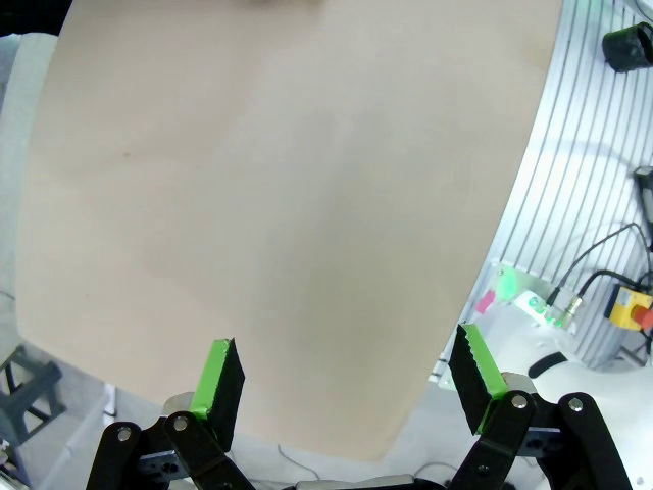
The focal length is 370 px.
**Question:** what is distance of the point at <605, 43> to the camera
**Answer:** Roughly 18.1 inches.

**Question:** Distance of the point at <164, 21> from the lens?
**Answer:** Roughly 13.4 inches.

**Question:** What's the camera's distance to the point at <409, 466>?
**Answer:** Roughly 62.6 inches.

